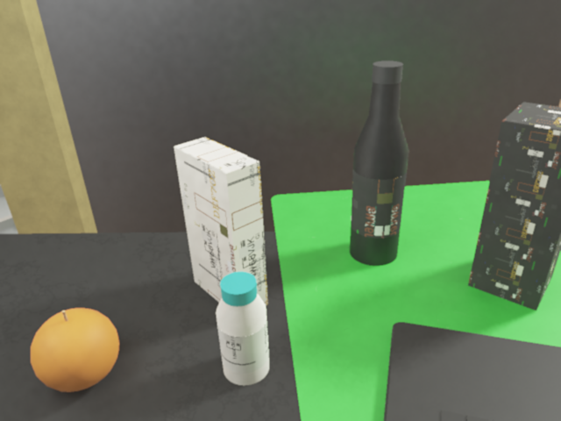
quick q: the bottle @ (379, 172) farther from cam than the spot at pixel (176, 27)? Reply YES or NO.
NO.
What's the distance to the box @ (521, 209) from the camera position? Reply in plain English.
I'd say 44.7 cm.
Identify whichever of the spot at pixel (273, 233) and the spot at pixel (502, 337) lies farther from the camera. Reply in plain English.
I think the spot at pixel (273, 233).
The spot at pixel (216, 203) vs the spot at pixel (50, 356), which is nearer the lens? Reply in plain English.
The spot at pixel (50, 356), it seems.
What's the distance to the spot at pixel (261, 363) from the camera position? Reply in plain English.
Depth: 40.7 cm.
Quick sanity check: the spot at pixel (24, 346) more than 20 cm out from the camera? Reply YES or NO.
YES.
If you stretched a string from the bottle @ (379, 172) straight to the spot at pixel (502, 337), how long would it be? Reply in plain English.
Straight line: 20.3 cm.
